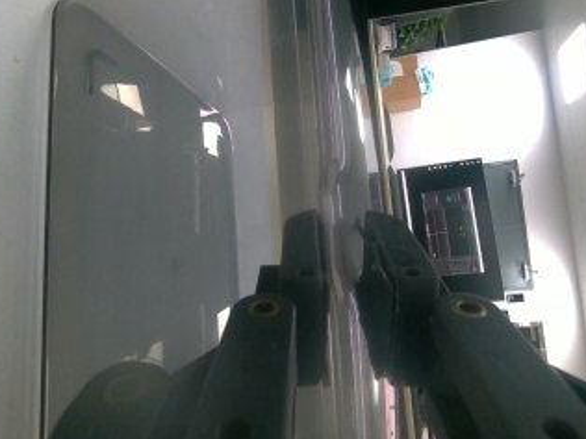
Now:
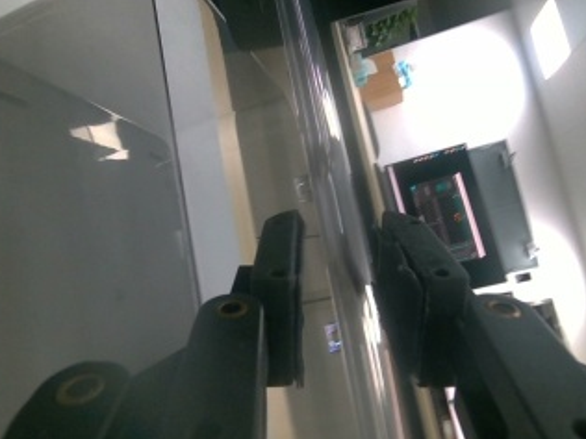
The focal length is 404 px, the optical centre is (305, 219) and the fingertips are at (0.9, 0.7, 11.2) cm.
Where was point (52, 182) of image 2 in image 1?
[132, 146]
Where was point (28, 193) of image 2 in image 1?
[112, 154]
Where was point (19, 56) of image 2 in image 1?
[118, 16]
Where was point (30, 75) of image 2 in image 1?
[122, 36]
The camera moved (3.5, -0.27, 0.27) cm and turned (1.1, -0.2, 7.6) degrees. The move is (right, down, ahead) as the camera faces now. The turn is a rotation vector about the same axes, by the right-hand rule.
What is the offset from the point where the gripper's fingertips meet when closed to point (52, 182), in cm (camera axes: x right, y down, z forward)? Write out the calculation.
Match in image 1: (132, 146)
Lens distortion: small
With the camera's turn undone = (132, 146) rotated by (-1.1, 0.2, -7.6) degrees = (127, 177)
Parallax in x = 127 - 52 = 75 px
Pixels from centre = 127 - 305 = -178 px
Depth = (focal length × move right - pixels from centre × move ahead) / parallax = (404 × 3.5 - (-178) × 0.27) / 75 = (1414 - (-48.06)) / 75 = 1462.06 / 75 = 19.5 cm
Right of the camera = (x - centre x) × depth / focal length = (52 - 305) × 19.5 / 404 = -12.2 cm
Down from the camera = (y - centre y) × depth / focal length = (182 - 219) × 19.5 / 404 = -1.8 cm
Offset = (right, down, depth) - fingertips = (-12.2, -1.8, 19.5) - (0.9, 0.7, 11.2) = (-13.1, -2.5, 8.3) cm
Would closing now pinch that exact spot? no
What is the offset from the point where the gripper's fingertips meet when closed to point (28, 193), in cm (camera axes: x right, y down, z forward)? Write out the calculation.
Match in image 1: (112, 154)
Lens distortion: small
With the camera's turn undone = (112, 154) rotated by (-1.1, 0.2, -7.6) degrees = (108, 188)
Parallax in x = 108 - 28 = 80 px
Pixels from centre = 108 - 305 = -197 px
Depth = (focal length × move right - pixels from centre × move ahead) / parallax = (404 × 3.5 - (-197) × 0.27) / 80 = (1414 - (-53.19)) / 80 = 1467.19 / 80 = 18.3 cm
Right of the camera = (x - centre x) × depth / focal length = (28 - 305) × 18.3 / 404 = -12.5 cm
Down from the camera = (y - centre y) × depth / focal length = (193 - 219) × 18.3 / 404 = -1.2 cm
Offset = (right, down, depth) - fingertips = (-12.5, -1.2, 18.3) - (0.9, 0.7, 11.2) = (-13.4, -1.9, 7.1) cm
Would closing now pinch that exact spot? no
